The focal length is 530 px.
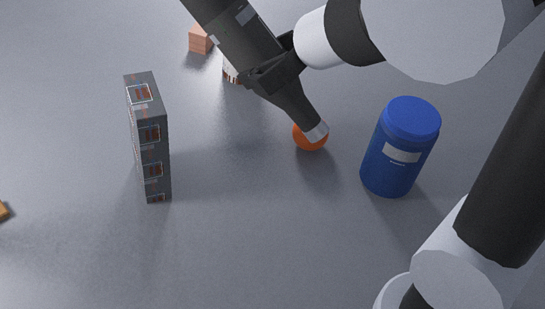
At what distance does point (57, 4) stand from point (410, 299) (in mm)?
857

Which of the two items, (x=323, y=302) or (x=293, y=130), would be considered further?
(x=293, y=130)

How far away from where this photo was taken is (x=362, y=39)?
0.415 meters

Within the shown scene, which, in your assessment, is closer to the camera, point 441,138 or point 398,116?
point 398,116

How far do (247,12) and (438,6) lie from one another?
11.70 inches

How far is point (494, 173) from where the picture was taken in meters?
0.439

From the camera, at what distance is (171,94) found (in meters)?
0.914

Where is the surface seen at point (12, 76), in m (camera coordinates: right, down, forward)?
(-0.444, -0.133, 0.899)

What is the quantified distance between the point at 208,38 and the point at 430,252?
622mm

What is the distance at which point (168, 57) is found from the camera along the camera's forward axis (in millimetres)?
974

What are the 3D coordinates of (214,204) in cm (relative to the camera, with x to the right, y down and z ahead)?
(-8.6, 7.4, 77.9)

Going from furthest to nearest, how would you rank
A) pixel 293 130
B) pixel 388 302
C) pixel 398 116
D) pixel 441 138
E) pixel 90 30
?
pixel 90 30
pixel 441 138
pixel 293 130
pixel 398 116
pixel 388 302

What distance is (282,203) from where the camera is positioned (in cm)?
79.4

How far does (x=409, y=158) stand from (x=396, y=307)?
205mm

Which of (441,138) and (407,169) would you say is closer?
(407,169)

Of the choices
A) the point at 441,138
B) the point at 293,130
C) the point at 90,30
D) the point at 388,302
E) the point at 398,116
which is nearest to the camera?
the point at 388,302

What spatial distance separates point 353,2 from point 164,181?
42.2cm

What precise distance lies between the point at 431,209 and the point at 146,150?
44.1cm

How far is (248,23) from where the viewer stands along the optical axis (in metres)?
0.581

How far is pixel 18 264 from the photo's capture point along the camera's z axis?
2.246ft

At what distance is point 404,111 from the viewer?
736mm

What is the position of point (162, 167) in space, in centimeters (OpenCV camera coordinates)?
(-14.9, 1.8, 71.6)

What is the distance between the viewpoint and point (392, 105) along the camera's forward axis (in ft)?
2.429
